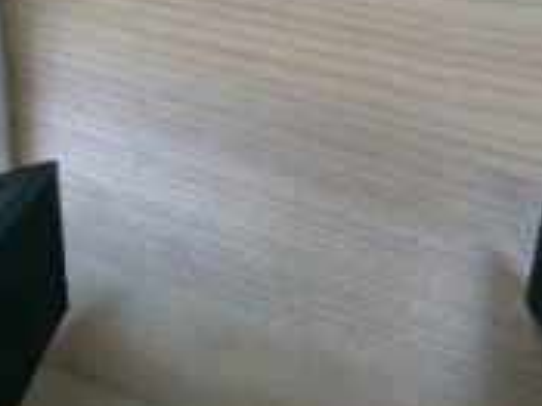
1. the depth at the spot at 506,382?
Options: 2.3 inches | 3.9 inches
3.9 inches
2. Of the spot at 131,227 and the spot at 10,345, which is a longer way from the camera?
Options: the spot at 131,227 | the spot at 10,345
the spot at 131,227
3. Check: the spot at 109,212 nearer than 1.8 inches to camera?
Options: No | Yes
No
